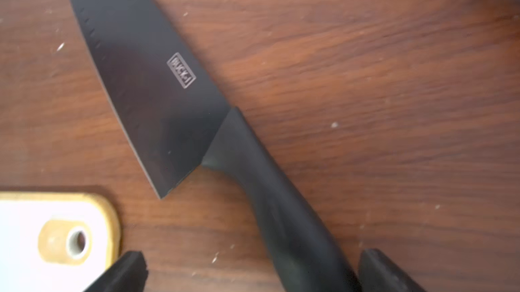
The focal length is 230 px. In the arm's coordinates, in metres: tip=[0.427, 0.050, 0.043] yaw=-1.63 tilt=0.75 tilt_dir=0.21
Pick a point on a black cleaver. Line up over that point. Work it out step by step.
Black cleaver: pixel (184, 128)
Going straight down, the gripper lands at: (255, 241)
Offset right in the image: about -0.044 m
Offset up in the image: about 0.060 m
Image right, in the arm's axes = (cos(yaw), sin(yaw)) = (cos(-1.63), sin(-1.63)) = (-0.059, -0.998)
Image up, in the arm's axes = (-sin(yaw), cos(yaw)) = (0.998, -0.059)
Move = offset right * image right + offset up * image up = -0.044 * (-0.059, -0.998) + 0.060 * (0.998, -0.059) = (0.062, 0.040) m
New position = tip + move = (0.427, 0.050) + (0.062, 0.040) = (0.489, 0.090) m
Length of the move = sqrt(0.062^2 + 0.040^2) = 0.074 m
Lined up before the move (within 0.02 m)? 0.074 >= 0.02, so no
